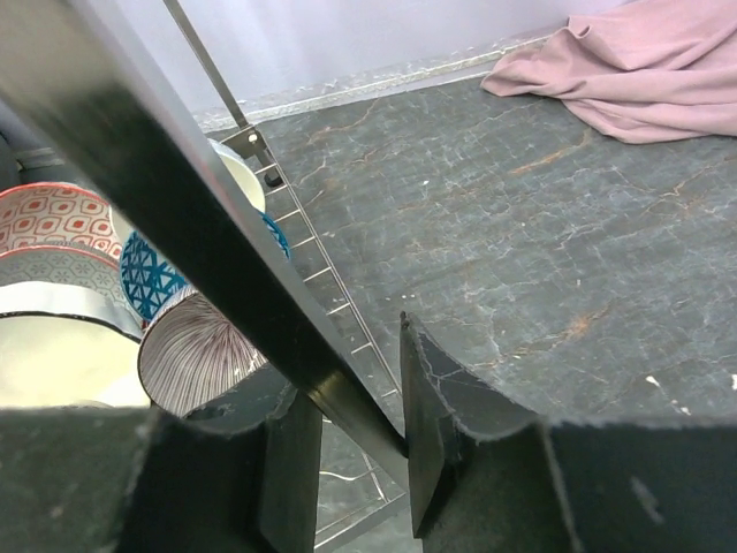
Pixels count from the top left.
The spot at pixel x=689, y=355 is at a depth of 29.6 cm.
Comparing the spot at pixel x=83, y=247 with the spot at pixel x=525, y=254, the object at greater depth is the spot at pixel x=525, y=254.
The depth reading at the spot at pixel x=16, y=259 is 28.9 cm.
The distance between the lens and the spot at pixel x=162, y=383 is 24.5 cm.
